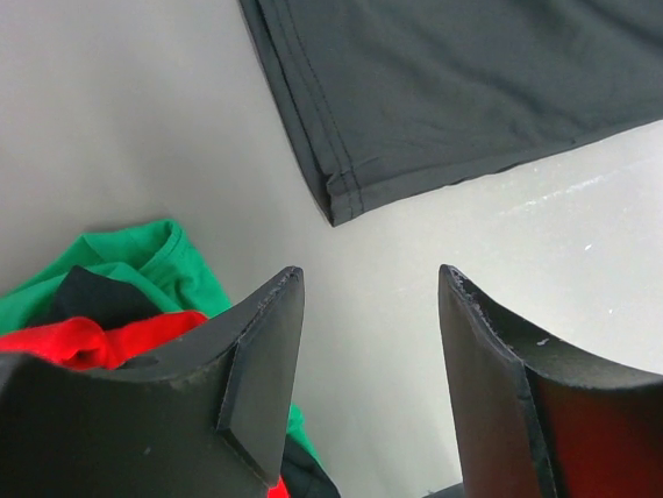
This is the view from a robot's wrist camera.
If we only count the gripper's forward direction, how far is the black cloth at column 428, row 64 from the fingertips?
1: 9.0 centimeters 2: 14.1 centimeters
2
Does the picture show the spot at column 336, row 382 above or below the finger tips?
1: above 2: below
2
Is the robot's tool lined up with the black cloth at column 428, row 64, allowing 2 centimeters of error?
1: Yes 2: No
2
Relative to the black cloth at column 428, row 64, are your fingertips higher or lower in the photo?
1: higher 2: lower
2
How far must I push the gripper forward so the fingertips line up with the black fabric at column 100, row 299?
1.8 centimeters
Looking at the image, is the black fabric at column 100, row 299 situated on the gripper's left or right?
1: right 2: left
2
